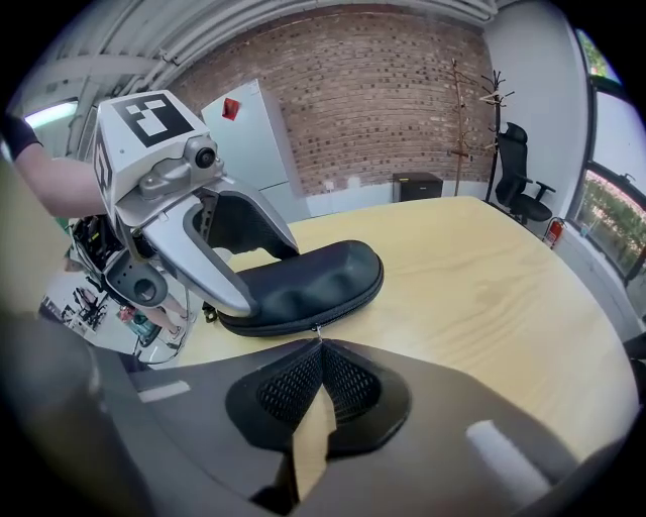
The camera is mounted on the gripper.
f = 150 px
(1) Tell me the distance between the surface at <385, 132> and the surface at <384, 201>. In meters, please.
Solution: 0.77 m
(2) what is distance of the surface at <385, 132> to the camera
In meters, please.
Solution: 1.22 m
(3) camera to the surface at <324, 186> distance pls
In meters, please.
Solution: 1.65 m
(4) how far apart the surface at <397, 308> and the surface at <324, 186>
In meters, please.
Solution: 1.77 m
